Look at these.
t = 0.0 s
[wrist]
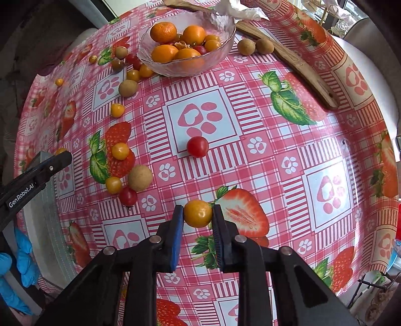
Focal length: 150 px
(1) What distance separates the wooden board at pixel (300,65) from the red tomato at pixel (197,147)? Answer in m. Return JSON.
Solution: {"estimate_m": 0.186}
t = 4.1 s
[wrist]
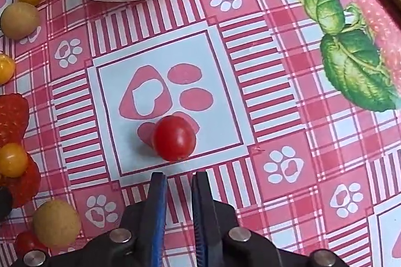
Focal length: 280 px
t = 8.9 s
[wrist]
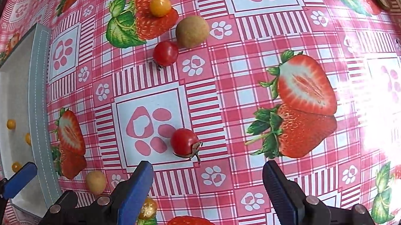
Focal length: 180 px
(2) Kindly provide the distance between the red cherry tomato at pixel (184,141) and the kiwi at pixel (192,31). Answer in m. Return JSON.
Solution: {"estimate_m": 0.084}
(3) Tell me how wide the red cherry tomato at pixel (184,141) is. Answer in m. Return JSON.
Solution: {"estimate_m": 0.023}
